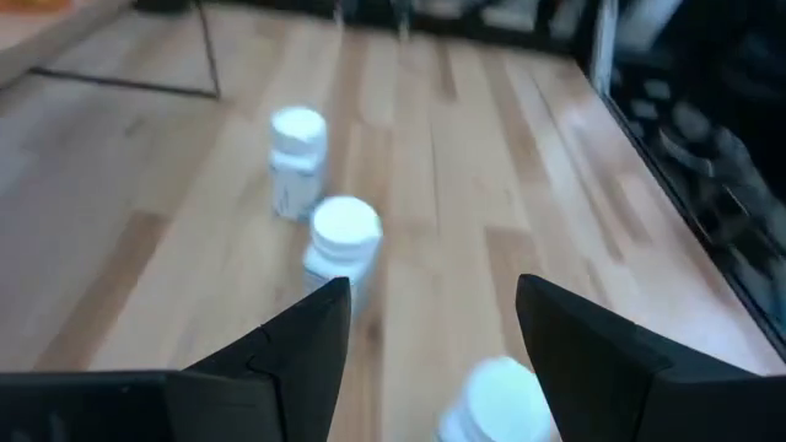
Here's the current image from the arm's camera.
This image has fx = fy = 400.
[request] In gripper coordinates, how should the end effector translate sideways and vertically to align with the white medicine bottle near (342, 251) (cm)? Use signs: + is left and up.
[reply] 4.1, -3.5
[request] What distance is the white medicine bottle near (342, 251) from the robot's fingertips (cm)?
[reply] 12.2
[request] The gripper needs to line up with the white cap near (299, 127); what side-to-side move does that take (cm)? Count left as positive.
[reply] 8.2
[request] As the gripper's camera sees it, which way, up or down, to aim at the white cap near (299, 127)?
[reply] up
